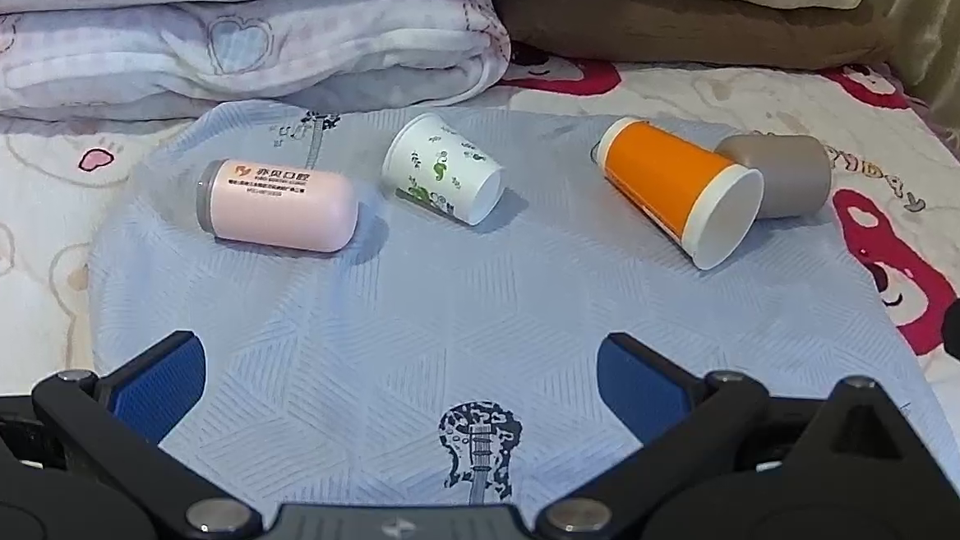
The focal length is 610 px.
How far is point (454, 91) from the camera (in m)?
0.644
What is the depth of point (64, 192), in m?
0.542
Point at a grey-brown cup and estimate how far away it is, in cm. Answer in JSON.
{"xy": [777, 174], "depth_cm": 45.6}
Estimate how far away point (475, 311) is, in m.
0.432
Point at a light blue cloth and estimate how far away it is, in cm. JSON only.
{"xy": [469, 312], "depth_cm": 43.0}
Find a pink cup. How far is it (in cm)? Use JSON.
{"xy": [276, 207], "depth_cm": 44.5}
